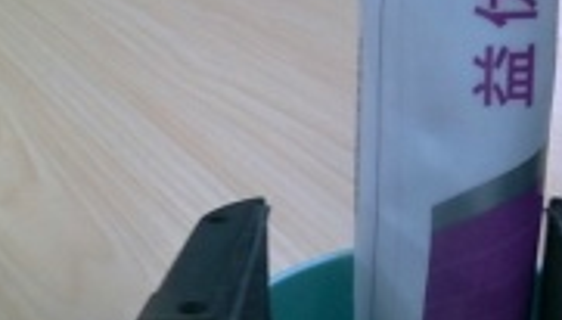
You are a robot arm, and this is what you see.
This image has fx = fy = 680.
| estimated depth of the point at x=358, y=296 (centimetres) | 9.7 |
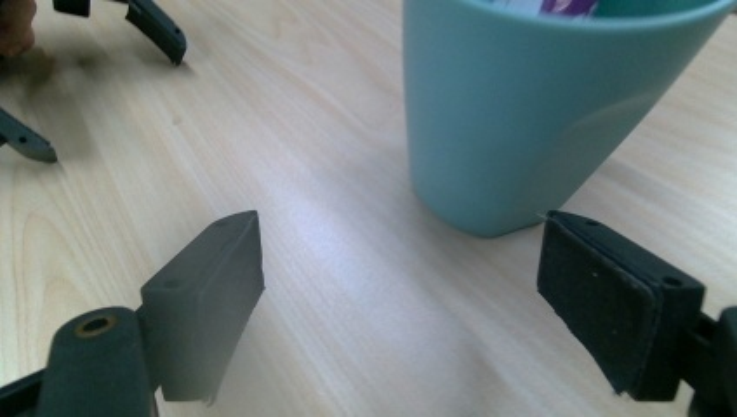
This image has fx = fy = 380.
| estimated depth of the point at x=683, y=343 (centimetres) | 6.3 |
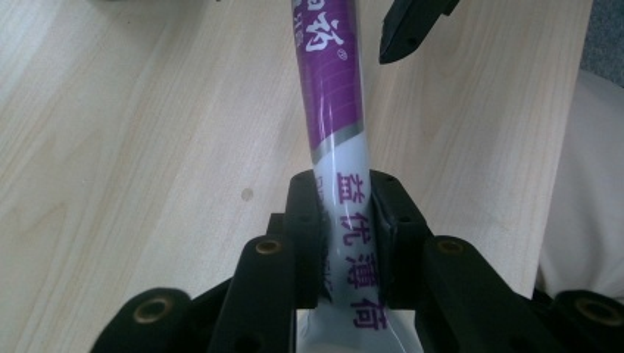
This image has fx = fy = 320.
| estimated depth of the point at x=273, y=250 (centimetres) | 6.8 |
